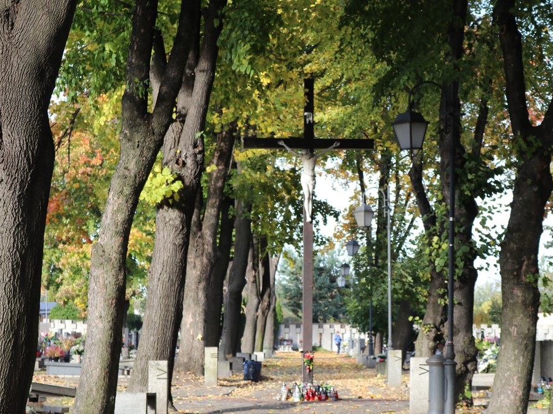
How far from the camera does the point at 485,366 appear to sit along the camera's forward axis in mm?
26573

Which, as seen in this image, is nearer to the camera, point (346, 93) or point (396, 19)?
point (396, 19)

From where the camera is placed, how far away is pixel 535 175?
39.9 ft

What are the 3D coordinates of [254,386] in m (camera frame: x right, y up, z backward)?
(-0.55, -4.43, -24.03)

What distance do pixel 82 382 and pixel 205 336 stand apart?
14.3 m

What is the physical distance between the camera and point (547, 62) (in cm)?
2209

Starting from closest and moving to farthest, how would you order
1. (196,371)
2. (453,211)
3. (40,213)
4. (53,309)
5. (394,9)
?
(40,213) → (453,211) → (394,9) → (196,371) → (53,309)

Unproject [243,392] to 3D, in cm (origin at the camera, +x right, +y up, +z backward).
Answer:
(-73, -411, -2154)

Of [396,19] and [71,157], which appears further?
[71,157]

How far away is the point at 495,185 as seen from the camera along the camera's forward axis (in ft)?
48.6

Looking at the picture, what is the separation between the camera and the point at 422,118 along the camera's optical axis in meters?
12.9

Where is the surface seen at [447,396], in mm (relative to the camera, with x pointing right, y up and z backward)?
(2029, -2254, -11462)

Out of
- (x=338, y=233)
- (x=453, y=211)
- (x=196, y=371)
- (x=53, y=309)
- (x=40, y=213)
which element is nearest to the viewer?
(x=40, y=213)

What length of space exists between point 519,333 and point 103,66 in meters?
8.30

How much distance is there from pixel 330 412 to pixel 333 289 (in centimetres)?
5438

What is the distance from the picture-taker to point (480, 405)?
16985 millimetres

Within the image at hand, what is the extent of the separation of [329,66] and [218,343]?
855 centimetres

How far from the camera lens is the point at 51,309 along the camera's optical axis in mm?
66281

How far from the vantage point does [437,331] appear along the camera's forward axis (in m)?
17.9

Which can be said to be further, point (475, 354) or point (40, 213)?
point (475, 354)

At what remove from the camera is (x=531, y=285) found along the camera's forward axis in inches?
478

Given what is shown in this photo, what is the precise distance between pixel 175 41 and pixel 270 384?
48.3 ft

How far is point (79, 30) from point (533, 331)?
9.13m
